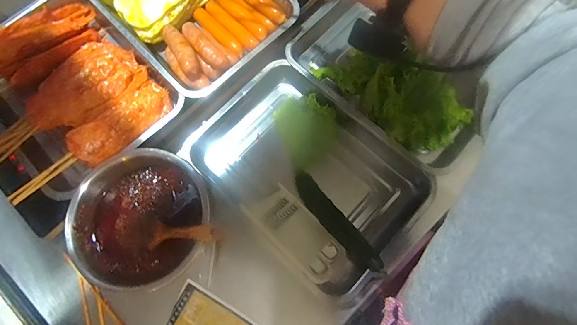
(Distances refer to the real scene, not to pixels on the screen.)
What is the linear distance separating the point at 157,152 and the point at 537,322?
445mm

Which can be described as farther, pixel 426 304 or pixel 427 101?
pixel 427 101

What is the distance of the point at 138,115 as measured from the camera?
51.1 cm

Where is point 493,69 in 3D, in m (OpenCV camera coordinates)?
(0.184, -0.084, 0.293)

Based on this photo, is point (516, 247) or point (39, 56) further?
point (39, 56)

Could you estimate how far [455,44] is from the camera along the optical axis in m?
0.337

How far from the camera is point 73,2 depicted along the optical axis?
0.584m

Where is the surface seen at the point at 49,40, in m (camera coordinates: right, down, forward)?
(-0.411, -0.210, 0.541)

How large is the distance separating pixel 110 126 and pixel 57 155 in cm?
12.0

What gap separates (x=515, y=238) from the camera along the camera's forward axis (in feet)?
0.669

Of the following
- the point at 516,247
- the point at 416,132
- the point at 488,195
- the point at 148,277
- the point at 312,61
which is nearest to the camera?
the point at 516,247

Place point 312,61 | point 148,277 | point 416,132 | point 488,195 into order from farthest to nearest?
1. point 312,61
2. point 416,132
3. point 148,277
4. point 488,195

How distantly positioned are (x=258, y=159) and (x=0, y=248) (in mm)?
445

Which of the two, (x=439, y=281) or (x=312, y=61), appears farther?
(x=312, y=61)

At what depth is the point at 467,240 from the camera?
242mm

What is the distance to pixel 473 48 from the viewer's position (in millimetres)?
318

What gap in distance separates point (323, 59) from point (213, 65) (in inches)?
8.12

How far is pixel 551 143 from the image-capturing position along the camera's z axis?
0.208m

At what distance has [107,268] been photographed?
1.458ft

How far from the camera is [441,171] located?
502 mm

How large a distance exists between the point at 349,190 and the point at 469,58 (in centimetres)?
27.6

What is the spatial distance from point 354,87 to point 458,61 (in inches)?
9.23

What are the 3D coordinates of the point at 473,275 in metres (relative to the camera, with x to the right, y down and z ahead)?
(0.126, 0.077, 0.221)
